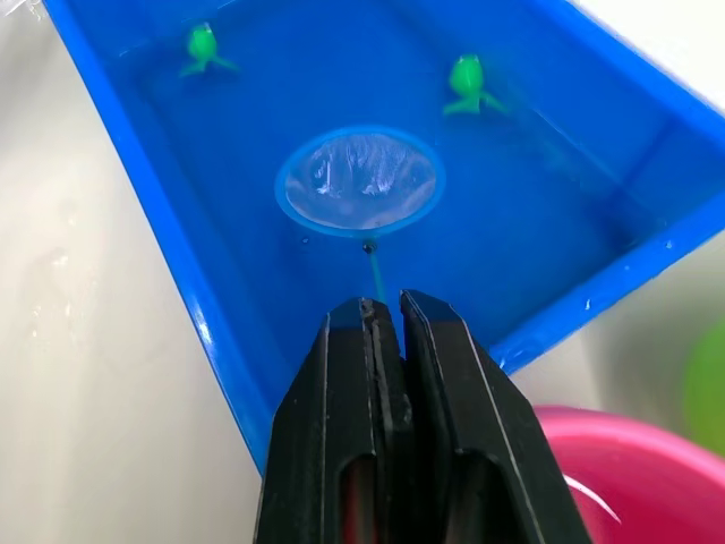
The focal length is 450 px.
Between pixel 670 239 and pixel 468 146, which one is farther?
pixel 468 146

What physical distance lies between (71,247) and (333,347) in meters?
0.23

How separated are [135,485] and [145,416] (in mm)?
28

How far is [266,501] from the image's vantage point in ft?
0.18

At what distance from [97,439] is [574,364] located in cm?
20.9

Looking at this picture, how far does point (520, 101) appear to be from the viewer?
221 millimetres

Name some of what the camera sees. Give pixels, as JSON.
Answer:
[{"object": "small blue-rimmed mesh net", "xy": [359, 180]}]

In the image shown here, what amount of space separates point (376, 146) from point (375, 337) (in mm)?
135

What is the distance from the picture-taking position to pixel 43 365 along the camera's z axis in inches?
8.36

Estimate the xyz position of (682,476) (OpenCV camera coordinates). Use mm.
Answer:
(83, 54, 114)

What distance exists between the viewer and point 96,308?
0.22 m

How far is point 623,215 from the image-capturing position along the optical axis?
19.4 cm

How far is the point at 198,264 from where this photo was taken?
0.16m

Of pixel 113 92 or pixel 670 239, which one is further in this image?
pixel 113 92

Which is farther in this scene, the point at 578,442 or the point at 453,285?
the point at 453,285

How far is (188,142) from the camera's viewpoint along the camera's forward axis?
249 millimetres

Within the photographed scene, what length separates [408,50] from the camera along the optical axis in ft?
0.83

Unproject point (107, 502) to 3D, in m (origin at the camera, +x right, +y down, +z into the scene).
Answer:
(-0.107, 0.098, 0.183)
